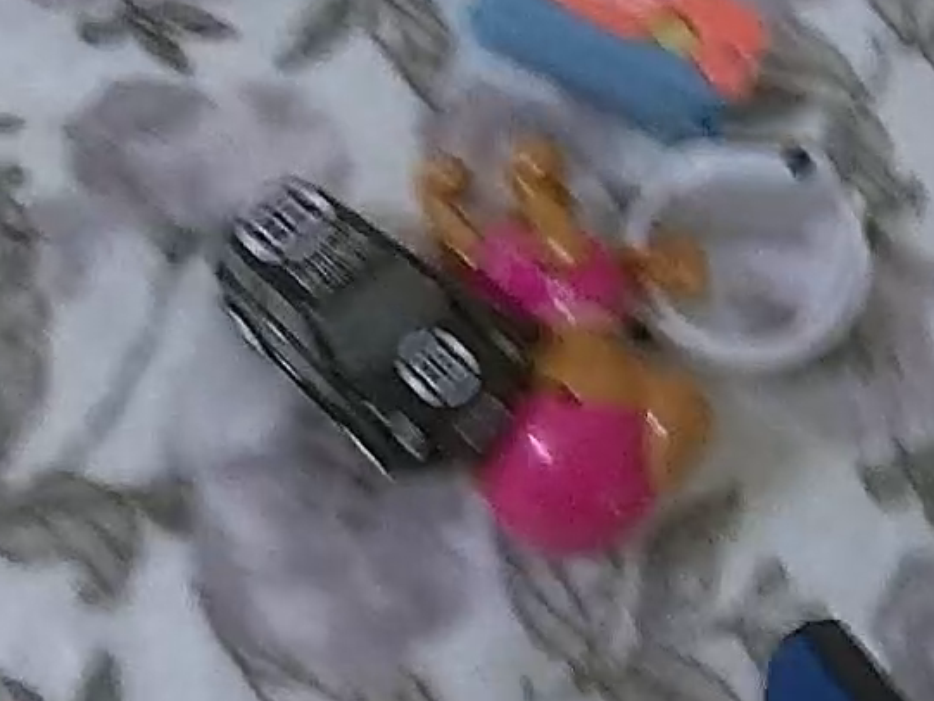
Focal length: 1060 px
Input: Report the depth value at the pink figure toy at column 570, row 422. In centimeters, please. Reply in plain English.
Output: Judging by eye, the pink figure toy at column 570, row 422 is 17.7 cm from the camera.
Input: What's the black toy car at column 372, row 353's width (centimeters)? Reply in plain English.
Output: The real-world width of the black toy car at column 372, row 353 is close to 3.2 cm.
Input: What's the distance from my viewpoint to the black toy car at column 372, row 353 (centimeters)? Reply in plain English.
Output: The depth of the black toy car at column 372, row 353 is 17.8 cm.
